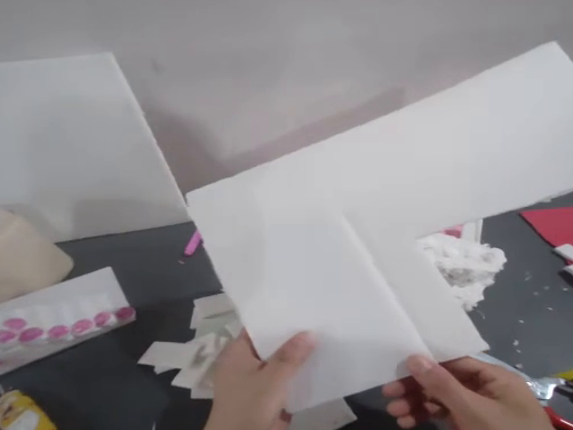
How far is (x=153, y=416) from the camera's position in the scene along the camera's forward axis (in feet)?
1.072

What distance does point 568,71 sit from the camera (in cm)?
28.2

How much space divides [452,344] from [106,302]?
38.9 centimetres

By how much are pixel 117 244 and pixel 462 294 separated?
0.483m

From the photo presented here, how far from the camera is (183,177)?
0.566 metres

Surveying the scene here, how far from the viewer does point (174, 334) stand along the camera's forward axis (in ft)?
1.316

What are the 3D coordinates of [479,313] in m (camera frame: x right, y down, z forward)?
(0.211, 0.144, 0.383)

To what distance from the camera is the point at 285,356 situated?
0.247 meters

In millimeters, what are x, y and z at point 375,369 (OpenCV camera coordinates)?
(63, 146, 247)

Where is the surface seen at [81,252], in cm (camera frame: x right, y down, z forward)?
(-30.1, 7.6, 55.9)

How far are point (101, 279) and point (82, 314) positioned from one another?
8.3 cm

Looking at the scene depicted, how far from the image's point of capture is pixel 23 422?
1.053ft

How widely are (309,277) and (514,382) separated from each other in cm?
16.6

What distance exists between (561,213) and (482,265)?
220mm

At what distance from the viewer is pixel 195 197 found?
316 millimetres

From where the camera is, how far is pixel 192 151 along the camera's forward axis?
1.807 feet

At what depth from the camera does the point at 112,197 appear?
21.44 inches
